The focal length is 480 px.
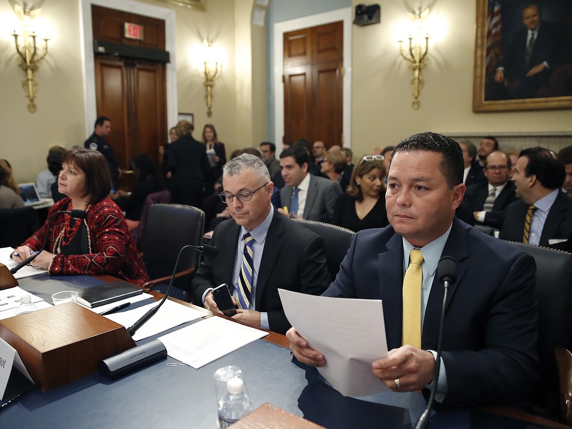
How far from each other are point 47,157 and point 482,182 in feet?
15.8

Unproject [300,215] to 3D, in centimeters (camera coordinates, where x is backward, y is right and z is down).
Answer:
(-419, 12, 1)

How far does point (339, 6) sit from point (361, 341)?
805 centimetres

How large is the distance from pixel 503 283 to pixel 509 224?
6.53 feet

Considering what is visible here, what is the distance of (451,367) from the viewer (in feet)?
3.73

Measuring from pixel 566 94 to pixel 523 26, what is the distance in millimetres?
971

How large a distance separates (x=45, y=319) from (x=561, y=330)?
1.60 m

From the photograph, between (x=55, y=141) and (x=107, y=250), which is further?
(x=55, y=141)

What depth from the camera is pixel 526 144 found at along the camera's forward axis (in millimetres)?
6000

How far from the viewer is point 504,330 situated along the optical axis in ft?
4.11

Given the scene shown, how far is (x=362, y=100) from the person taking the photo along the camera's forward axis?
727 cm

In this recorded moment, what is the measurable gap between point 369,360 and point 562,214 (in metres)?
2.19

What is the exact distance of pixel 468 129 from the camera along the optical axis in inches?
253

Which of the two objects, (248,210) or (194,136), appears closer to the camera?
(248,210)

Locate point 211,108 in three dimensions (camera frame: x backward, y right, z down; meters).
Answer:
(-8.56, -1.32, -1.89)

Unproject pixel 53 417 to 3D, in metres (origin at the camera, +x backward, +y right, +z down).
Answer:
(-1.09, -0.53, 0.46)

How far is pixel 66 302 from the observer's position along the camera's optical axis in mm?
1698

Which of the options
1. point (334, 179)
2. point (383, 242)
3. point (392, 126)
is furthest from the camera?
point (392, 126)

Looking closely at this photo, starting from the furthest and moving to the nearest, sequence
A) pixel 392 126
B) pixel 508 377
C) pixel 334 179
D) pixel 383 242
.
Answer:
1. pixel 392 126
2. pixel 334 179
3. pixel 383 242
4. pixel 508 377

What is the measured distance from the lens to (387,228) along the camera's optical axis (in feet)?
5.03

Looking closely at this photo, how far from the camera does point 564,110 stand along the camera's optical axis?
5.79 metres

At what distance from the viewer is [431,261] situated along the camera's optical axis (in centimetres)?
139

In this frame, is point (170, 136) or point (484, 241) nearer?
point (484, 241)
